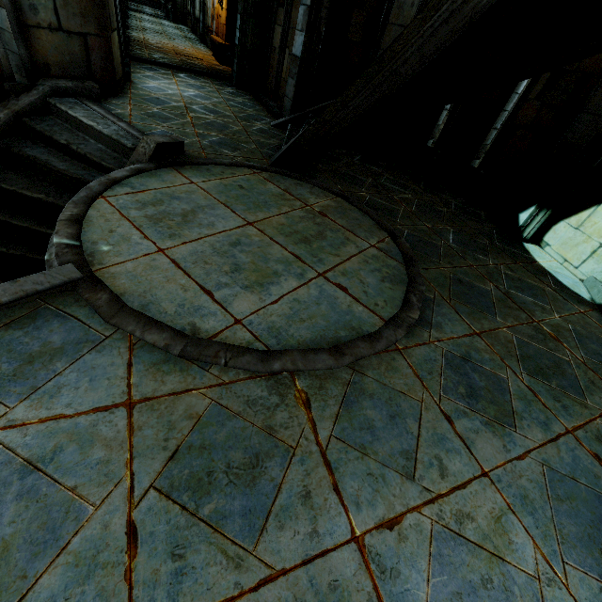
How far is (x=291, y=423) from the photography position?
1.75 metres

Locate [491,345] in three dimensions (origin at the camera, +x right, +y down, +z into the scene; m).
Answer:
(1.72, 0.40, 2.71)

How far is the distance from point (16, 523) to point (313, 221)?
331 centimetres

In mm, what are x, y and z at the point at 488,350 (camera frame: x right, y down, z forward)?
(1655, 435, 2654)

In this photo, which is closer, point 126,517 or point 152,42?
point 126,517

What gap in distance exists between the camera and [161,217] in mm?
2941

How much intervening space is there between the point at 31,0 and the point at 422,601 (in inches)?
279

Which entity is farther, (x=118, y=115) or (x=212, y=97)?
(x=212, y=97)

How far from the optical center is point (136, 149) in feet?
12.2

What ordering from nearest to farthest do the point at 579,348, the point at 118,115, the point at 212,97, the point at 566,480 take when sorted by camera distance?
1. the point at 566,480
2. the point at 579,348
3. the point at 118,115
4. the point at 212,97

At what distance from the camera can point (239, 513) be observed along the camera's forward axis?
1.39 meters

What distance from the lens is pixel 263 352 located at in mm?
2039

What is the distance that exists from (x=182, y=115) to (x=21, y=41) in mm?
2129

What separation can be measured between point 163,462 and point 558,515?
2211mm

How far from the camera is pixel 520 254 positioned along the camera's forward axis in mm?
4406

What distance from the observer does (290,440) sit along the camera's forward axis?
1.68m

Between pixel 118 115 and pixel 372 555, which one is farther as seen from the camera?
pixel 118 115

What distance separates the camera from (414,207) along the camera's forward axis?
478 cm

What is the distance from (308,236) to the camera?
334 cm

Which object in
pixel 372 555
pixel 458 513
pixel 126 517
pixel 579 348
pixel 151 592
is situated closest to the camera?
pixel 151 592

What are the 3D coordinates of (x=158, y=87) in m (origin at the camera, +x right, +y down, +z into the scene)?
(-3.00, -4.48, 6.33)

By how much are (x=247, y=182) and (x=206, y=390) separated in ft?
9.98

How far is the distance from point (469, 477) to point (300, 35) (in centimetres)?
709
